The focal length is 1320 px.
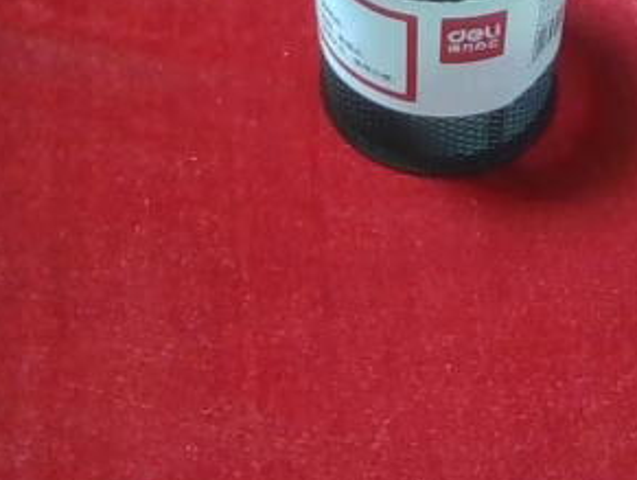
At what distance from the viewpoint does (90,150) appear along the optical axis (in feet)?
1.484

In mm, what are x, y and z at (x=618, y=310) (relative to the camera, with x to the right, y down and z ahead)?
(93, 22, 407)

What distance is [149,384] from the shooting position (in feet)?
1.323

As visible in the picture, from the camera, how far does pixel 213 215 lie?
0.435 metres

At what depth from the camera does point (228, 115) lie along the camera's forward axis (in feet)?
1.500

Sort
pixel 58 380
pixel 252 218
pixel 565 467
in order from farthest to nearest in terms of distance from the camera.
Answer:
1. pixel 252 218
2. pixel 58 380
3. pixel 565 467

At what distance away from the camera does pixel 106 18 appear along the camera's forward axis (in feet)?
1.587

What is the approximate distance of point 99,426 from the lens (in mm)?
397

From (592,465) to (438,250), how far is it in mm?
86

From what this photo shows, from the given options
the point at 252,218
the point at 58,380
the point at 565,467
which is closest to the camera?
the point at 565,467

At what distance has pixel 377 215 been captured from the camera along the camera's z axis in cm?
43.1

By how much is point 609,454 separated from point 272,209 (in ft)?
0.443

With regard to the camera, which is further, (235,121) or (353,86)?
(235,121)

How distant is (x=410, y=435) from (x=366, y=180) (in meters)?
0.093

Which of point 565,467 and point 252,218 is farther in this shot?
point 252,218

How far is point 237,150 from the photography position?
44.9 cm

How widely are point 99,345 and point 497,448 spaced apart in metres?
0.125

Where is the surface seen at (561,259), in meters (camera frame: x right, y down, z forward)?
(0.077, 0.006, 0.418)

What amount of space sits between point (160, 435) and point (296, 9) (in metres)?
0.169

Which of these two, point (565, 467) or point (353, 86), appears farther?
point (353, 86)

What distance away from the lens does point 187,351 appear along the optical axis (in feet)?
1.340

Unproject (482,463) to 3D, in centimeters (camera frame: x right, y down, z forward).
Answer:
(4.8, 6.5, 38.2)
